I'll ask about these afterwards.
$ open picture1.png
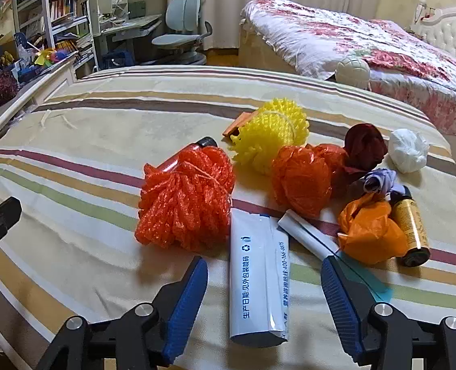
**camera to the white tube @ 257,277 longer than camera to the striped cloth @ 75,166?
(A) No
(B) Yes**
A

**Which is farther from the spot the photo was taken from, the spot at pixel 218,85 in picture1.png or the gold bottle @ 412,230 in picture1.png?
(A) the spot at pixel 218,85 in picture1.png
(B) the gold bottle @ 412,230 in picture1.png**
A

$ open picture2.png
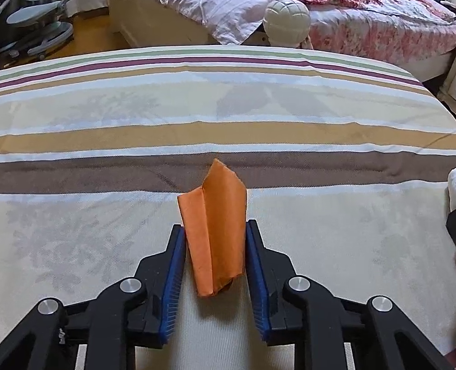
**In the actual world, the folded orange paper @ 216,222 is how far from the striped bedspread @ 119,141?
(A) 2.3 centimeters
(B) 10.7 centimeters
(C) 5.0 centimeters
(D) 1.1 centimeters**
B

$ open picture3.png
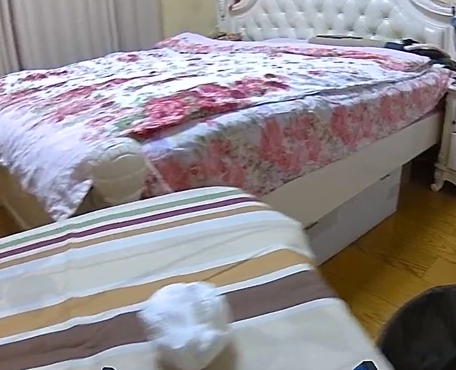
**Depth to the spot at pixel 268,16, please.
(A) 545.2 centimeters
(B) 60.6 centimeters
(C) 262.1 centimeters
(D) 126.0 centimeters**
C

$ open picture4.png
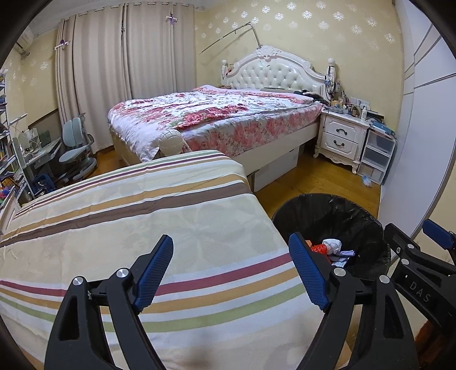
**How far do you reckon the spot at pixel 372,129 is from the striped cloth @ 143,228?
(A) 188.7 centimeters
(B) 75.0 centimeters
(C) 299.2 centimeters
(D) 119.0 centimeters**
A

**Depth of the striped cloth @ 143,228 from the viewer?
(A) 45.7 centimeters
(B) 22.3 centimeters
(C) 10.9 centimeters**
B

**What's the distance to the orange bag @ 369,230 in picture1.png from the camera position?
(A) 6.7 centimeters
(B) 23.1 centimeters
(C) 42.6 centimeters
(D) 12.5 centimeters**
D

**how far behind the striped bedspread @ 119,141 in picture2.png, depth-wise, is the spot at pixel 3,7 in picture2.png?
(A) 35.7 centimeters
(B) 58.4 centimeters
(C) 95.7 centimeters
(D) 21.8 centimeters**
C

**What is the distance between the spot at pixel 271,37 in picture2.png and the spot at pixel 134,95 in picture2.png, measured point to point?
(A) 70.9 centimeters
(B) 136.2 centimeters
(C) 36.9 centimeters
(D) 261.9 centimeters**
C

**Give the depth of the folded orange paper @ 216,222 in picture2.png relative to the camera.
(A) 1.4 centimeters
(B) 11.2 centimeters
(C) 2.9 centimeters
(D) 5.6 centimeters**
B

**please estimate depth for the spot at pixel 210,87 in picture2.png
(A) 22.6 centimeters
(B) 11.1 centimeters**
A

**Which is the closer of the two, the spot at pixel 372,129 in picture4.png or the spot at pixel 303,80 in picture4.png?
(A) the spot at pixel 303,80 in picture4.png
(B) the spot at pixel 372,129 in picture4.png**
B

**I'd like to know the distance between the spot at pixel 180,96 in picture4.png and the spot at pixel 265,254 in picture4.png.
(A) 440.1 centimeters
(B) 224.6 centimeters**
B

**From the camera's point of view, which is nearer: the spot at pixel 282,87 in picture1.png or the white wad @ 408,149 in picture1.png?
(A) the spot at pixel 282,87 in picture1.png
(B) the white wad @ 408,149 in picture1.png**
B

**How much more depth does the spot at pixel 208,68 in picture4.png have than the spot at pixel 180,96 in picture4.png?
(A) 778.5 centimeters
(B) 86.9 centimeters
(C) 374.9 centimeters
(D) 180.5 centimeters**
B

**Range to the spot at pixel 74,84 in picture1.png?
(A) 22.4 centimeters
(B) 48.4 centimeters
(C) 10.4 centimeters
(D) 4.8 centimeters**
B

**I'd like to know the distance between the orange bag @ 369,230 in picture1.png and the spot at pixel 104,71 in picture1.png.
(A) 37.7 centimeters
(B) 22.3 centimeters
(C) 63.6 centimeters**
C

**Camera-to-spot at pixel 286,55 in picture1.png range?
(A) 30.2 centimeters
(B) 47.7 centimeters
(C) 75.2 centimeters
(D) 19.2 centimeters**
C

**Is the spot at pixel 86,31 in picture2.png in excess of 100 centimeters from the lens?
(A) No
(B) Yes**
B

